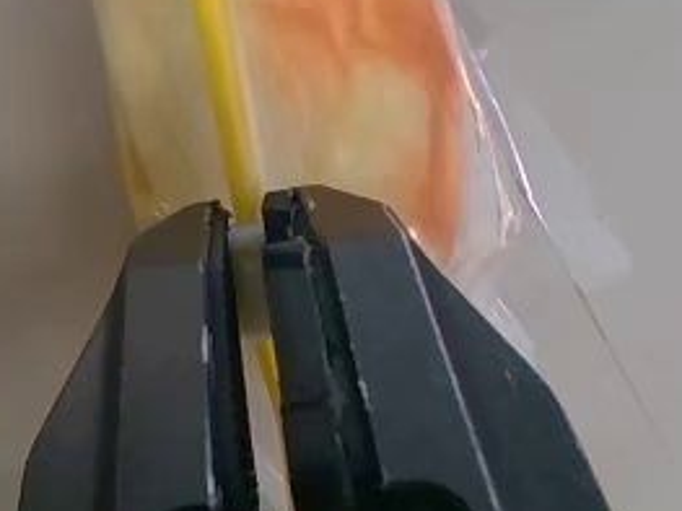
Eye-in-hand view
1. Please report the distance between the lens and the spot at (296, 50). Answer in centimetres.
12.4 centimetres
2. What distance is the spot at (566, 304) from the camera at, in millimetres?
237 millimetres
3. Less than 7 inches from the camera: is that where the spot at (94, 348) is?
yes
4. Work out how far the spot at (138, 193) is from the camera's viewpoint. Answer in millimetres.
145 millimetres
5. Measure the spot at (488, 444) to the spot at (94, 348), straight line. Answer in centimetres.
2.8 centimetres
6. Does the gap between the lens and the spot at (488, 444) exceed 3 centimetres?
yes
